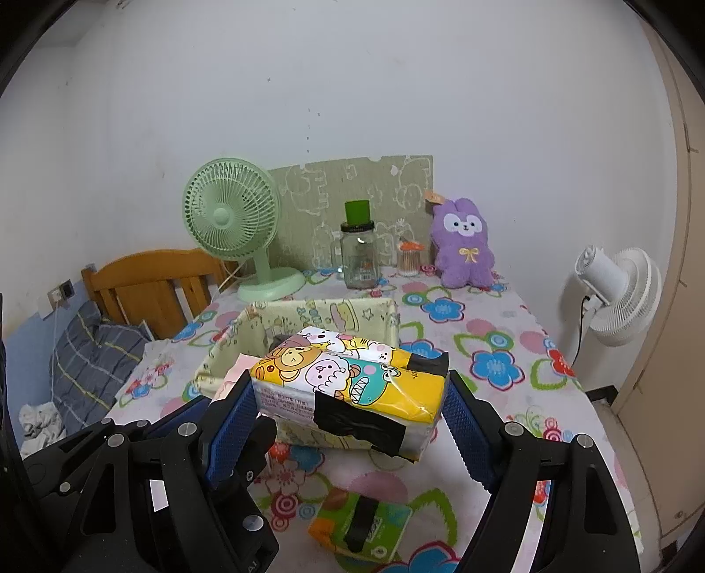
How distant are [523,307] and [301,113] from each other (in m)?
0.668

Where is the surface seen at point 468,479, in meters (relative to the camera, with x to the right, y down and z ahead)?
(0.113, 0.170, 0.201)

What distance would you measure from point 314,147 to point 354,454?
0.643 metres

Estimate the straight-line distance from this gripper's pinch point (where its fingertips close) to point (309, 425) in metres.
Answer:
0.039

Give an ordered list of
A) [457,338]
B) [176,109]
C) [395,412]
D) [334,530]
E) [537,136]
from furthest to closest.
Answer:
[176,109] → [537,136] → [457,338] → [334,530] → [395,412]

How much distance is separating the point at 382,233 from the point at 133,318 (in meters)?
1.083

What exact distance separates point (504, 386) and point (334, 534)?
0.872ft

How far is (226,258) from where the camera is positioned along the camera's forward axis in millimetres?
535

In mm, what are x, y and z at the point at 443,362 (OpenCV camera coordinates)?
(39, 25, 107)

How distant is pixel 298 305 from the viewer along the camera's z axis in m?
0.347

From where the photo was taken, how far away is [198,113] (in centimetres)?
54.6

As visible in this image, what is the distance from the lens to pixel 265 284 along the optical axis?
0.628 m

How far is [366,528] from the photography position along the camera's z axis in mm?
158

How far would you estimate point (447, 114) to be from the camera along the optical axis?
507mm

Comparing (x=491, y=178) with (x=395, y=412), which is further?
(x=491, y=178)

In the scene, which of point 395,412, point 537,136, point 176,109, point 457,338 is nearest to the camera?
point 395,412

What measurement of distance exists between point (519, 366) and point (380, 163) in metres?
0.531

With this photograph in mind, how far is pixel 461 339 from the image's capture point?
0.397 meters

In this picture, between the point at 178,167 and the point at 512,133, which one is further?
the point at 178,167

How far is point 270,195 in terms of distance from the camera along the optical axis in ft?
1.521

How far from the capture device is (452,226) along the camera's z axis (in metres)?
0.551

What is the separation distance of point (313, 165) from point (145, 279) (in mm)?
737

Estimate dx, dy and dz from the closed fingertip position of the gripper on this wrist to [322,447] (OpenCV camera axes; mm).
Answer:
(-31, 117, 129)

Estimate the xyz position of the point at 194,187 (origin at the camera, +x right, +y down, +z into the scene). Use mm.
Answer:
(-309, -227, 439)

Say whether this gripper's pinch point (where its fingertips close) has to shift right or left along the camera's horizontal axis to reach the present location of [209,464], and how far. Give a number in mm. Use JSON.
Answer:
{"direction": "left", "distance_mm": 41}

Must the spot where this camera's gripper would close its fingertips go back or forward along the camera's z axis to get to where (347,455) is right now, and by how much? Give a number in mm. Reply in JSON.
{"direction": "forward", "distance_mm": 118}

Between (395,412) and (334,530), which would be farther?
(334,530)
